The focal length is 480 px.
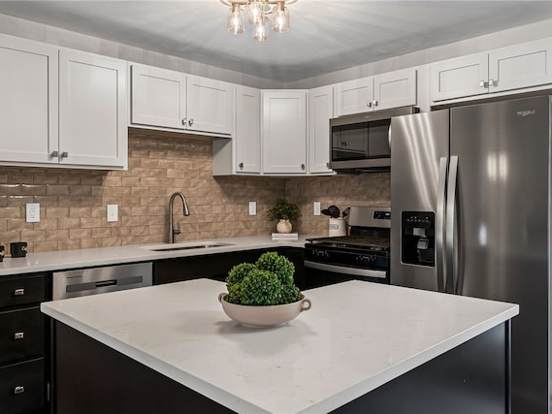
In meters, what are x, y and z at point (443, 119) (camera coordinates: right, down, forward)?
(0.95, -0.49, 2.69)

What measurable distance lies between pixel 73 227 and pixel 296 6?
6.80ft

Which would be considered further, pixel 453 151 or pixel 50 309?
pixel 453 151

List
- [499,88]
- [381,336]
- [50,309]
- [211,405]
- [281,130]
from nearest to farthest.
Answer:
[211,405], [381,336], [50,309], [499,88], [281,130]

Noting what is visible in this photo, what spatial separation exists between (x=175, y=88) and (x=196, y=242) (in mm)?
1227

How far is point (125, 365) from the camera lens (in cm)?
127

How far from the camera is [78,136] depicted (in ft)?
9.79

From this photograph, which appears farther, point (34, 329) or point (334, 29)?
point (334, 29)

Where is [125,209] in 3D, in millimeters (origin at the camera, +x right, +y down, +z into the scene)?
(-1126, 22, 3586)

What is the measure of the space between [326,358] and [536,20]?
2.96m

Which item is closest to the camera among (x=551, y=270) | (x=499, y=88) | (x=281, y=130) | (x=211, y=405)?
(x=211, y=405)

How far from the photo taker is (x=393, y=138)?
2.97 m

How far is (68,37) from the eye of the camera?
3.30m

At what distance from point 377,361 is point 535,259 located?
1658mm

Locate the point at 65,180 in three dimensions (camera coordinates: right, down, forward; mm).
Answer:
(-1428, -178, 3254)

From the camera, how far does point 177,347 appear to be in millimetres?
1147

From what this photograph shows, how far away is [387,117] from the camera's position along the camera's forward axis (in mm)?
3355

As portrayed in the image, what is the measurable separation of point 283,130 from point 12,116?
2.05 meters

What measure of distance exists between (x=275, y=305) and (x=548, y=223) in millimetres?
1710

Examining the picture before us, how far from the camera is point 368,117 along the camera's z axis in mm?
3483

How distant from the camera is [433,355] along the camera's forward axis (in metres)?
1.14

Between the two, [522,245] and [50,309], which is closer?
[50,309]

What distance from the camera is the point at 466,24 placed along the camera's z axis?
312 centimetres
